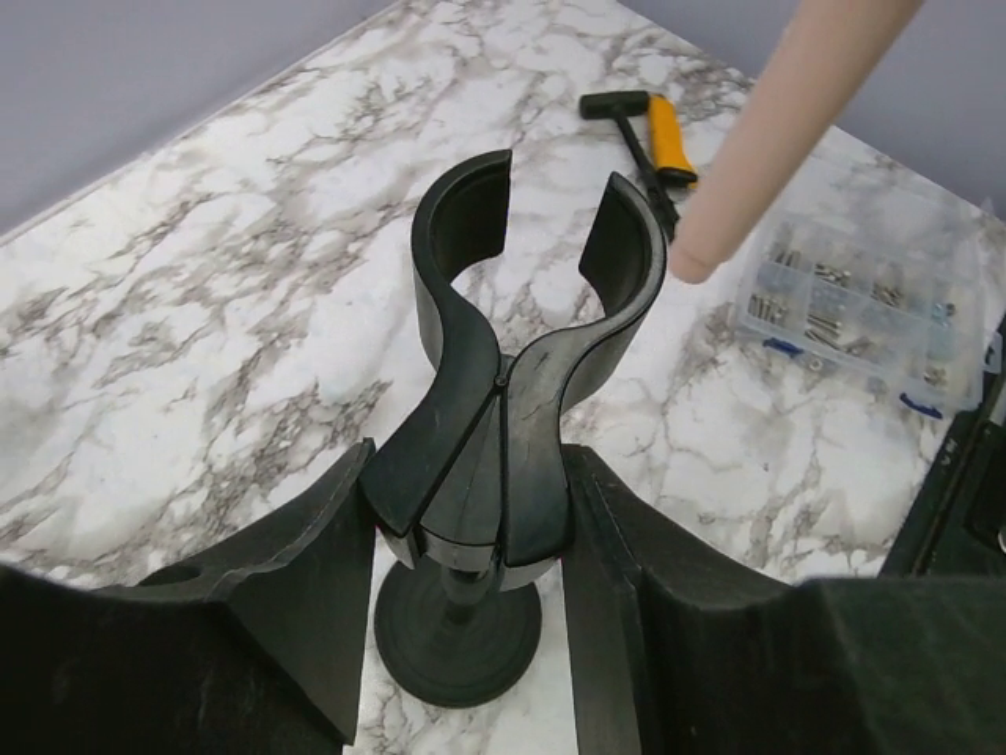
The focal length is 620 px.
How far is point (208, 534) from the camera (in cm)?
42.1
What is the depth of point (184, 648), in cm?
5.2
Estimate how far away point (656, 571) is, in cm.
7.4
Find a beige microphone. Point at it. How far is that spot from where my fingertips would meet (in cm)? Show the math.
Where the fingertips would meet: pixel (480, 462), depth ≈ 14.9 cm
Beige microphone: pixel (833, 43), depth ≈ 19.9 cm
Ahead = object depth - fingertip depth = 19.9 - 14.9 = 5.0 cm
Right of the fingertips ≈ 11.3 cm
Down from the fingertips ≈ -13.1 cm
Total distance = √(ahead² + right² + down²) = √(5.0² + 11.3² + (-13.1)²) = 18.0 cm
